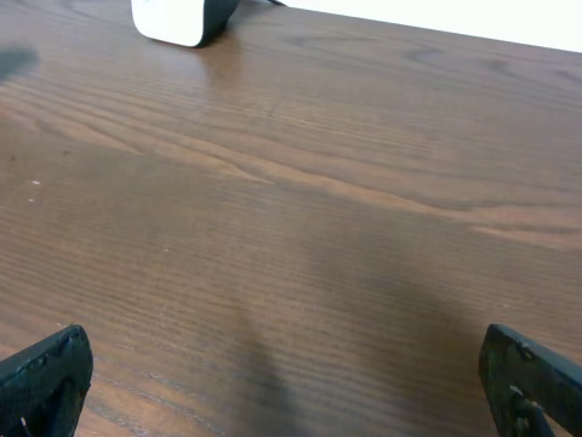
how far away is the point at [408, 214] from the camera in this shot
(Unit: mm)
273 millimetres
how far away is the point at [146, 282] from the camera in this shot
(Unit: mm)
223 millimetres
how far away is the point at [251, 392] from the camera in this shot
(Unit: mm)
185 millimetres
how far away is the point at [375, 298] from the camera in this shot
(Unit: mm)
226 millimetres
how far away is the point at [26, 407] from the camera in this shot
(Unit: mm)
72 millimetres
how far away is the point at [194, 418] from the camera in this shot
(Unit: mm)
176 millimetres
